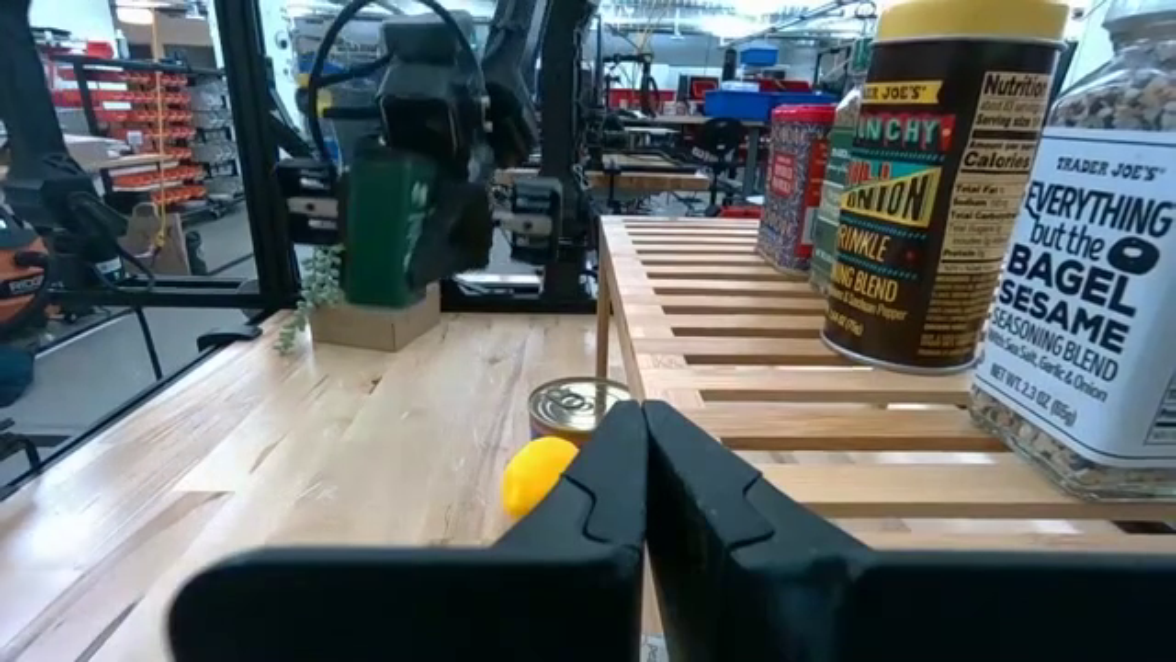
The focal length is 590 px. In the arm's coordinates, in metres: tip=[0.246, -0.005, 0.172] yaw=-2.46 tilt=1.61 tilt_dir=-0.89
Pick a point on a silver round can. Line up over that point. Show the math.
Silver round can: at (570, 403)
Spot straight below the gripper: below the image
Gap right in the image: about -0.017 m
Gap up in the image: about 0.302 m
Image right, in the arm's axes = (cos(yaw), sin(yaw)) = (cos(-2.46), sin(-2.46)) = (-0.777, -0.630)
Image up, in the arm's axes = (-sin(yaw), cos(yaw)) = (0.630, -0.777)
Move = gap right * image right + gap up * image up = -0.017 * (-0.777, -0.630) + 0.302 * (0.630, -0.777) = (0.203, -0.224) m
Target = tip + move = (0.246, -0.005) + (0.203, -0.224) = (0.449, -0.229) m
Distance to move = sqrt(0.203^2 + (-0.224)^2) = 0.302 m
Lined up before moving (within 0.02 m)? 0.302 >= 0.02, so no
